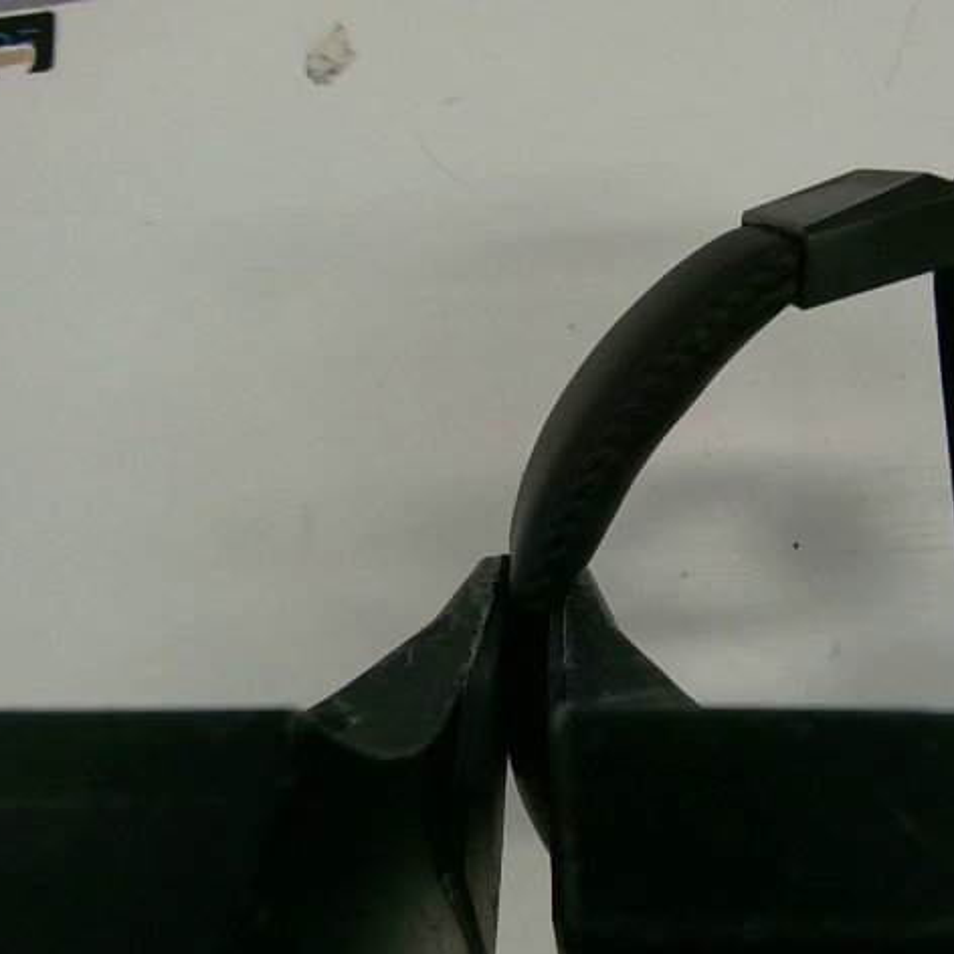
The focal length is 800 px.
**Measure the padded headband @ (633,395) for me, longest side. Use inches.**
2.4 in

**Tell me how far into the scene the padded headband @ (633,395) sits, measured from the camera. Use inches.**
4.4 in

